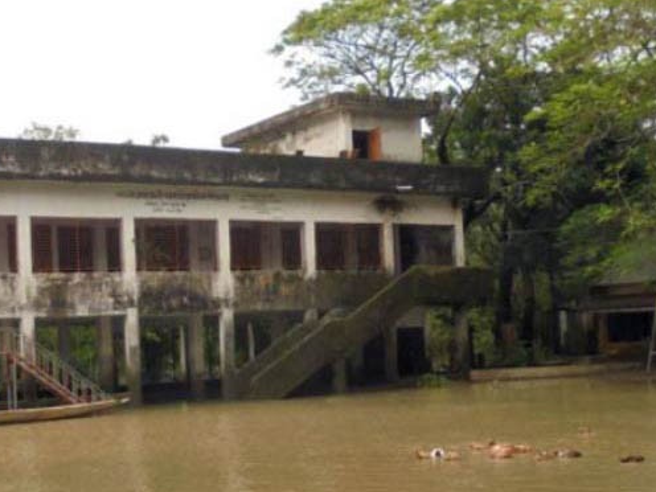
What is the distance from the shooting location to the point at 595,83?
28.9 metres

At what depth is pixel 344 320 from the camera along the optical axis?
27.4 m

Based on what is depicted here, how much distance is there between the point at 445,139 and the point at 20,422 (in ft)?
53.0

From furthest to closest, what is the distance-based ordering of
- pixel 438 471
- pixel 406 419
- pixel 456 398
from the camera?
pixel 456 398 > pixel 406 419 > pixel 438 471

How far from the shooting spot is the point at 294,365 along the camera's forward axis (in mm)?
26425

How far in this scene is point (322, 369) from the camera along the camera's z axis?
30043mm

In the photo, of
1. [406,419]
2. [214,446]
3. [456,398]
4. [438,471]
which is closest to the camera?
[438,471]

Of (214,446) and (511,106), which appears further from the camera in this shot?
(511,106)

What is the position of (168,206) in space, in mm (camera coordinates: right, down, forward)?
(-3628, -889, 26823)

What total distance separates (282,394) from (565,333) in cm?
1350

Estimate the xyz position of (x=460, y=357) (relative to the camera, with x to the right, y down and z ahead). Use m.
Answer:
(3.50, 2.95, 31.37)

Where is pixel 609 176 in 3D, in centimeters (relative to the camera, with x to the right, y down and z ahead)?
(745, -184, 3169)

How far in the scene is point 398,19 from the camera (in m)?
32.5

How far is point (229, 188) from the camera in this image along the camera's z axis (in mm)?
27654

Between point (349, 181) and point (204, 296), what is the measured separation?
4.86 meters

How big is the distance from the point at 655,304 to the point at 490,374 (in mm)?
4776

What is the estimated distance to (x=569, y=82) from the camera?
31.1m

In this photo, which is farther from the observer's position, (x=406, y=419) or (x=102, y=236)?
(x=102, y=236)

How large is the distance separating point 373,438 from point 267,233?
50.5ft

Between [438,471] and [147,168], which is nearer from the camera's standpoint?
[438,471]

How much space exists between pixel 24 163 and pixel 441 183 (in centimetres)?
1139

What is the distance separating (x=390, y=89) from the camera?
34.3 metres

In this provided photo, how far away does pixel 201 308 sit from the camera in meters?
27.2
